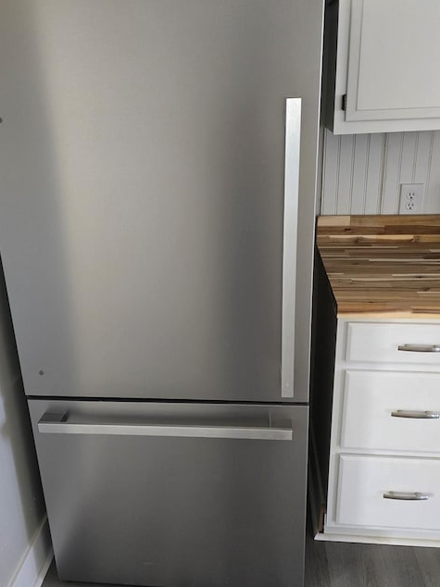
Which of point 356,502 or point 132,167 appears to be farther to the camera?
point 356,502

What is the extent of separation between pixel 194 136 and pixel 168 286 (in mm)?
362

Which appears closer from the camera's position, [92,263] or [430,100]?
[92,263]

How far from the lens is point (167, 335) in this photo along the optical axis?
1.40 metres

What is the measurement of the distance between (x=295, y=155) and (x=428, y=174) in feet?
3.18

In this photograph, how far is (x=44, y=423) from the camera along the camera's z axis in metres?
1.51

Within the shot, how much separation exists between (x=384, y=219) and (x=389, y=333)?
2.08 ft

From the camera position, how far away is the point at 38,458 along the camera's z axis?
1589mm

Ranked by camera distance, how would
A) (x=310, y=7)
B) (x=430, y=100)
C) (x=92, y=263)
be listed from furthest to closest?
(x=430, y=100), (x=92, y=263), (x=310, y=7)

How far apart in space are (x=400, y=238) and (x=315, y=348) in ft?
1.73

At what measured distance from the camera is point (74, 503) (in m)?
1.63

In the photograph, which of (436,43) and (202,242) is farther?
(436,43)

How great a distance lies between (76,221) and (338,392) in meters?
0.89

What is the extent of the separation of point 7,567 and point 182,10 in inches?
60.6

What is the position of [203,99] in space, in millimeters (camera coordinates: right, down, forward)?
(-37, -424, 1205)

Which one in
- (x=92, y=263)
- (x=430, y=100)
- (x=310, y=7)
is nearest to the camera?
(x=310, y=7)

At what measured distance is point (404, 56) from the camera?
1.60 meters

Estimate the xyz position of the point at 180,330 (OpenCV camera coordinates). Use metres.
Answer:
(-0.10, 0.09, 1.39)

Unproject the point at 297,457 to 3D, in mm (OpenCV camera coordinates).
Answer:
(210, 444, 1506)

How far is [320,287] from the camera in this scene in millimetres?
2031

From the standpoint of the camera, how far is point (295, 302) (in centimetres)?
135

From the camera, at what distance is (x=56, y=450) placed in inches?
61.6

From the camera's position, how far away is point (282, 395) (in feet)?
4.72
